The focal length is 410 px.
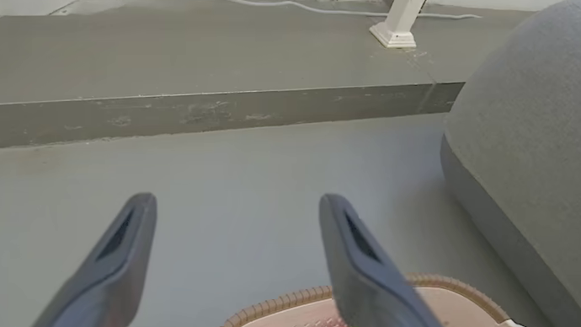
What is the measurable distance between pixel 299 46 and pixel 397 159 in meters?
0.261

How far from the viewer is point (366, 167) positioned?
0.685 meters

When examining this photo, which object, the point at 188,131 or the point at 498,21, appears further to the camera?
the point at 498,21

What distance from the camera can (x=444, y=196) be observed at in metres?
0.678

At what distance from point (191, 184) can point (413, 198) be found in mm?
337

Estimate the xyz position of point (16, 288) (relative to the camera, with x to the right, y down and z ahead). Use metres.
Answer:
(-0.293, 0.134, 0.395)

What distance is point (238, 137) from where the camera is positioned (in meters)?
0.653

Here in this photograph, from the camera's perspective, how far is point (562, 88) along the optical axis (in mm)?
469

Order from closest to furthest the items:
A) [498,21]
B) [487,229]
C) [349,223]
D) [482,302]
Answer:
[349,223] < [482,302] < [487,229] < [498,21]

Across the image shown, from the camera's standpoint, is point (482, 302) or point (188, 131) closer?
point (482, 302)

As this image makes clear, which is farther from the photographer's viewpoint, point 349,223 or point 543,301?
point 543,301

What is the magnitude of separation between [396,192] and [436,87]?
0.239 meters

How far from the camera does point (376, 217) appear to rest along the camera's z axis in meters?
0.611

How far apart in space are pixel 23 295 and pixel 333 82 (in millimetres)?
541

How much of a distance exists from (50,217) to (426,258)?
0.491 metres

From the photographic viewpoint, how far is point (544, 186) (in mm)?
486

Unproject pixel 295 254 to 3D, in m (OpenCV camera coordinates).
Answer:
(0.006, 0.117, 0.530)

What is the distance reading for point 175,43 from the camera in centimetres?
67.4

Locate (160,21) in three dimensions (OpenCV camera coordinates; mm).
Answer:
(-230, -253, 716)

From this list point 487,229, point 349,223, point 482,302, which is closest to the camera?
point 349,223

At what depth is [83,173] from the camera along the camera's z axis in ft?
1.721

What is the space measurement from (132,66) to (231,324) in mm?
448

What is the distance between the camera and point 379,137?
0.744m
